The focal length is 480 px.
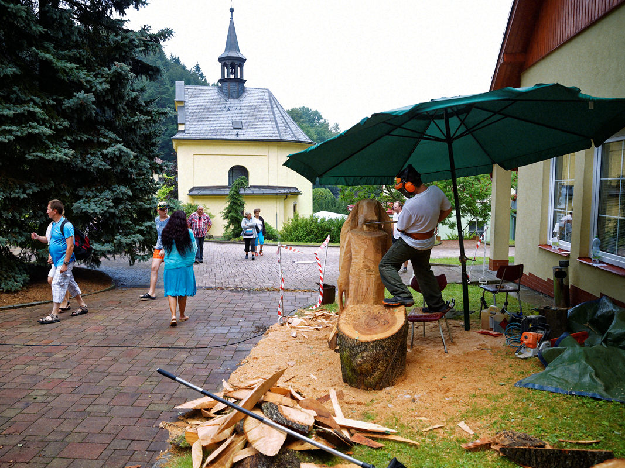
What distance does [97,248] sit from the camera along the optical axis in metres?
10.3

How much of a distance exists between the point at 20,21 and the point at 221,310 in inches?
269

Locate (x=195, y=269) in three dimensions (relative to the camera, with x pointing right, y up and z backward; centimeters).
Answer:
(-350, -108, -1422)

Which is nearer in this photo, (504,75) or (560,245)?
(560,245)

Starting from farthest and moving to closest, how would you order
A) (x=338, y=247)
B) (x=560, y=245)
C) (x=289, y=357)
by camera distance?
(x=338, y=247), (x=560, y=245), (x=289, y=357)

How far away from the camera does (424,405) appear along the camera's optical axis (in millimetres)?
4384

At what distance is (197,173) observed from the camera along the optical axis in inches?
1393

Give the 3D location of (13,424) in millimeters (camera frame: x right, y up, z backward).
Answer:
(-2639, -1684, -4146)

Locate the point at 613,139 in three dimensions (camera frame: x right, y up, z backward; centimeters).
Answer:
(444, 140, -717)

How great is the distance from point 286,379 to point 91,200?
7428mm

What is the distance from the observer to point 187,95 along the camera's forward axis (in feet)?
126

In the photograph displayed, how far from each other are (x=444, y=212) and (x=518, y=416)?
2.57 m

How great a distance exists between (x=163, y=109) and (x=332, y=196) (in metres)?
53.8

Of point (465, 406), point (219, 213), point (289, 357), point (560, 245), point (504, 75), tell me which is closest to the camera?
point (465, 406)

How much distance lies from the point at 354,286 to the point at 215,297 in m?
4.85

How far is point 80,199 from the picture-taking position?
1058 centimetres

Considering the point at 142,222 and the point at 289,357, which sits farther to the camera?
the point at 142,222

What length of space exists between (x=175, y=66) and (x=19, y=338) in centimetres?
7716

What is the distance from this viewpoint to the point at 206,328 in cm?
743

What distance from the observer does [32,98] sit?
939cm

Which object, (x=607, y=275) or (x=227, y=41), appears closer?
(x=607, y=275)

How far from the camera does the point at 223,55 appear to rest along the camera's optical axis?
1514 inches

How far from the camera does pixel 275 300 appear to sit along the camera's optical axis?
32.1 feet
